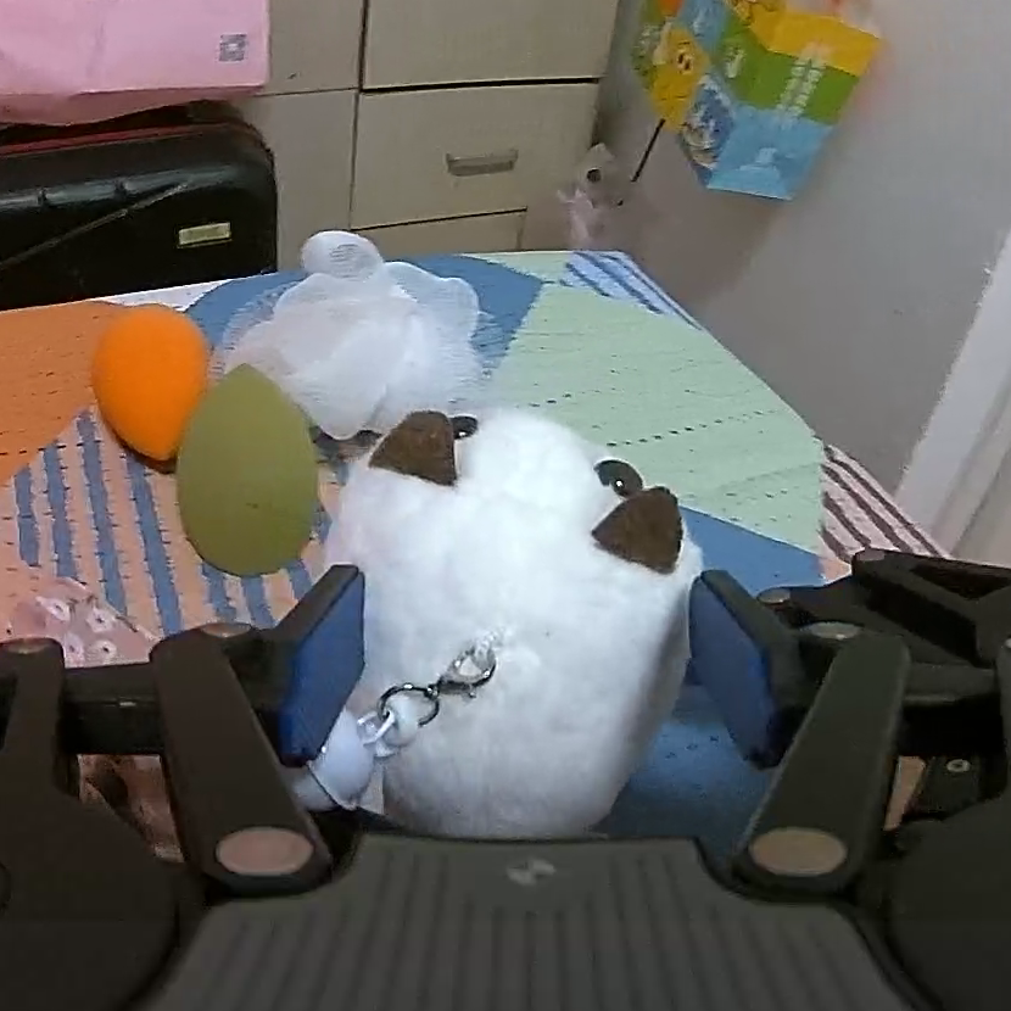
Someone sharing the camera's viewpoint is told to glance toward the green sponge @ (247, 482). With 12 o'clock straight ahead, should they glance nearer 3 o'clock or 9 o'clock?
9 o'clock
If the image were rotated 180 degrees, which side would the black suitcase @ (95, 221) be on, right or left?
Right
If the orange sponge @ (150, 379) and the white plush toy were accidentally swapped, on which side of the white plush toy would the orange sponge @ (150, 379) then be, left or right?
Right
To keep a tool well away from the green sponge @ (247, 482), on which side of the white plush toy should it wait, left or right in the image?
Right
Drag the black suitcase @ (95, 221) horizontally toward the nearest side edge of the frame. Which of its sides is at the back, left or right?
Right
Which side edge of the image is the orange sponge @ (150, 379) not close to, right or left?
Right
